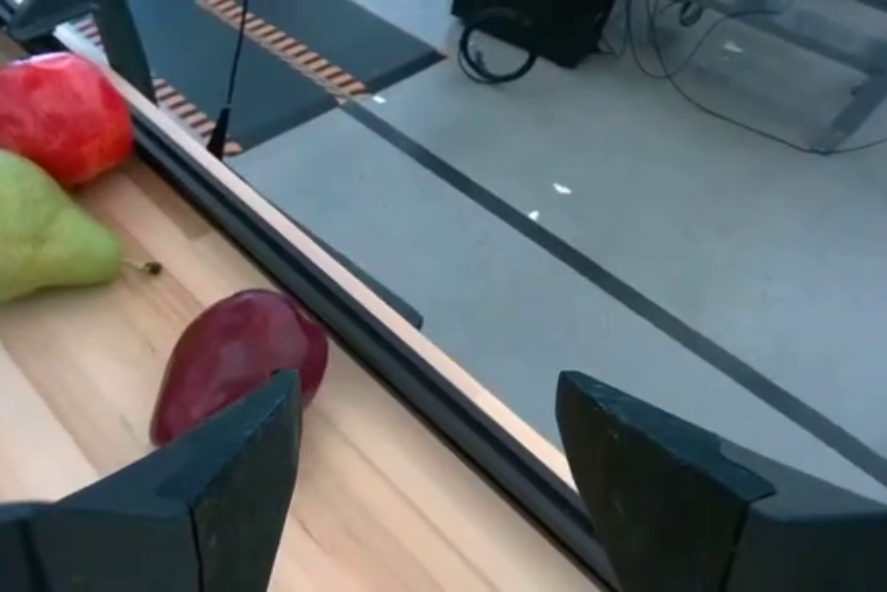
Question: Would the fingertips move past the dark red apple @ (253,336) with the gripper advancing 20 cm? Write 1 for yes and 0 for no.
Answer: 1

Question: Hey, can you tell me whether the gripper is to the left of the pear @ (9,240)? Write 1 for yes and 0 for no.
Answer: 0

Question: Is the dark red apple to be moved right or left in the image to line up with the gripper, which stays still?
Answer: right

